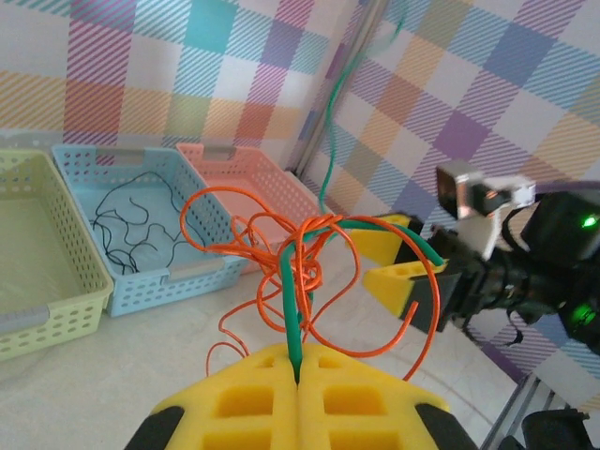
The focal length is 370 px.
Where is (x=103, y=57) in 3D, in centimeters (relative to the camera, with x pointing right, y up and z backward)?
(-29.9, 26.4, -57.1)

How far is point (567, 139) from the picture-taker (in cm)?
64.1

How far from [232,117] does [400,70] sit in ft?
1.306

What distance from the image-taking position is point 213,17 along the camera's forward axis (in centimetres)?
64.0

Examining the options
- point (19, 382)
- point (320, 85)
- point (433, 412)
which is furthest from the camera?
point (320, 85)

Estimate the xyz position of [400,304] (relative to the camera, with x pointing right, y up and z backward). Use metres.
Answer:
(0.080, -0.059, -0.276)

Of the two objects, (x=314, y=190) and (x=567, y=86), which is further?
(x=314, y=190)

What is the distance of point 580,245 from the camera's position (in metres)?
0.293

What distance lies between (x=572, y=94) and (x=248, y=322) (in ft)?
2.185

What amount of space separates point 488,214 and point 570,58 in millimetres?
542

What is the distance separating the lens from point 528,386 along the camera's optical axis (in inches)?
26.94

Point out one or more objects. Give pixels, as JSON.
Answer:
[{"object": "orange-red cable", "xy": [323, 267]}, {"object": "green cable", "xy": [288, 305]}]

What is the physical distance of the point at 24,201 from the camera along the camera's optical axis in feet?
1.792

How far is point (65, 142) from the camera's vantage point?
61.5cm

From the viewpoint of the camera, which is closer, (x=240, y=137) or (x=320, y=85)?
(x=240, y=137)

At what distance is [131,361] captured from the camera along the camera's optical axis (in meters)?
0.428

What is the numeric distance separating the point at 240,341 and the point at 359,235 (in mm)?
255

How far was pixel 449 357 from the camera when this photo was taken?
66.0 centimetres
